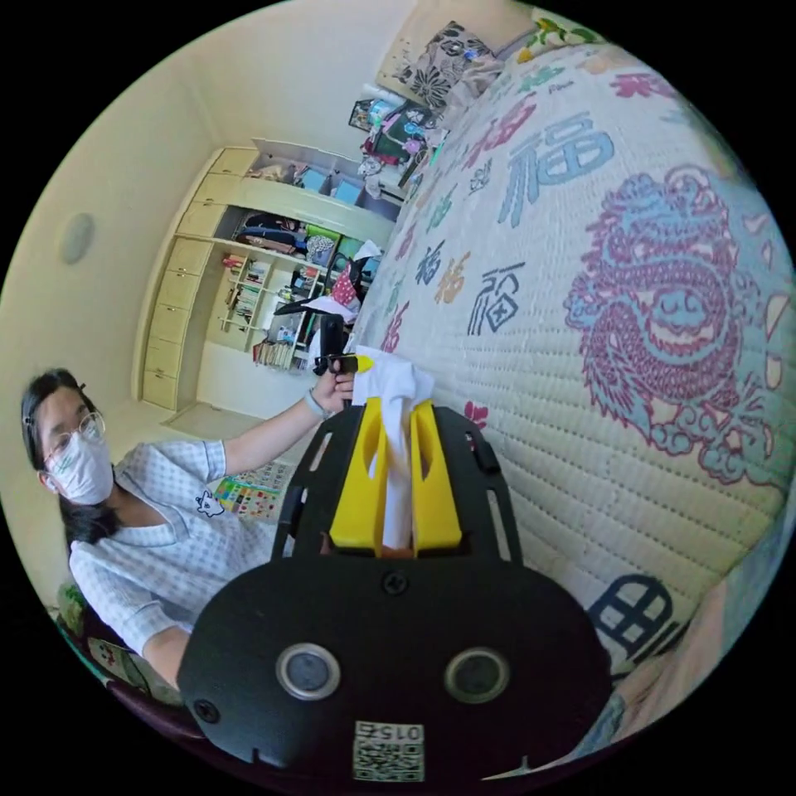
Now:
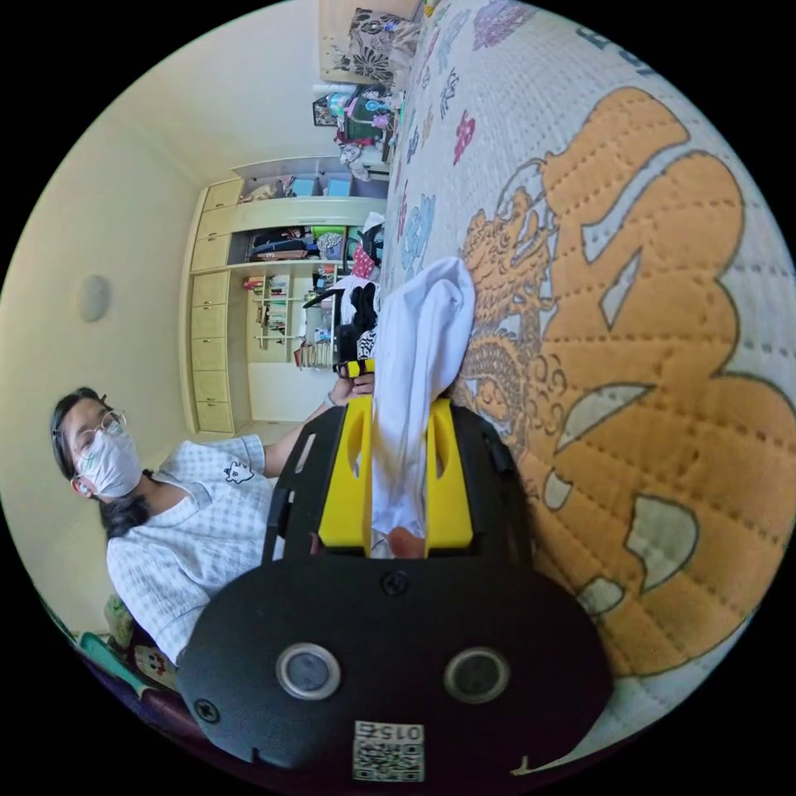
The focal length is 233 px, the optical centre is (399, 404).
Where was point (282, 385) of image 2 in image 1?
[233, 373]
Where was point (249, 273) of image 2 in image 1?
[231, 251]
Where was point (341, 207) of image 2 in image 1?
[342, 214]
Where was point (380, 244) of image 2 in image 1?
[367, 272]
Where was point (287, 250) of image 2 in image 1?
[276, 241]
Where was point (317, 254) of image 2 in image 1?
[304, 253]
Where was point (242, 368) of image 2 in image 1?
[198, 346]
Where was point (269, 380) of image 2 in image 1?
[221, 364]
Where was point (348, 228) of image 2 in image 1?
[342, 237]
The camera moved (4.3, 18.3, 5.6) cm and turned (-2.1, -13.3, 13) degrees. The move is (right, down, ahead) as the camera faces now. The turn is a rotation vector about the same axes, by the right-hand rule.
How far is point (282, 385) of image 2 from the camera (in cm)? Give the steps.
Same point in image 1: (233, 373)
Lens distortion: too large to triangulate
Estimated depth ≈ 292.0 cm
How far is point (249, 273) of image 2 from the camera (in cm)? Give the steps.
Same point in image 1: (231, 251)
Lens distortion: too large to triangulate
Estimated depth ≈ 218.8 cm
